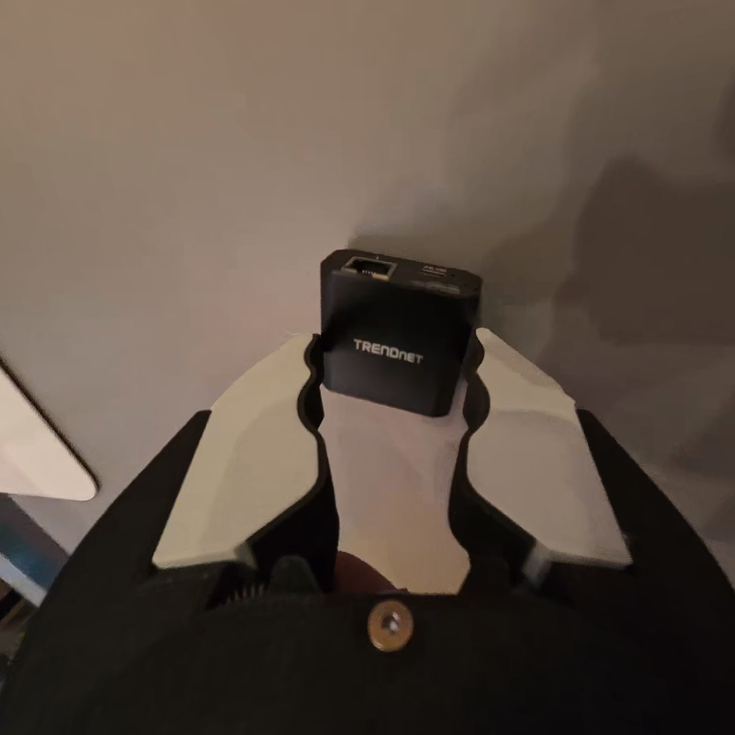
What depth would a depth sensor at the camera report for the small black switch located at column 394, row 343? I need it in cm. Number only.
12.7
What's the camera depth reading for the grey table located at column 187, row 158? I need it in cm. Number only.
13.7
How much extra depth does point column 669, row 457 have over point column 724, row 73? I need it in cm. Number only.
6.2
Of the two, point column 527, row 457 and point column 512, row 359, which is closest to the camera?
point column 527, row 457
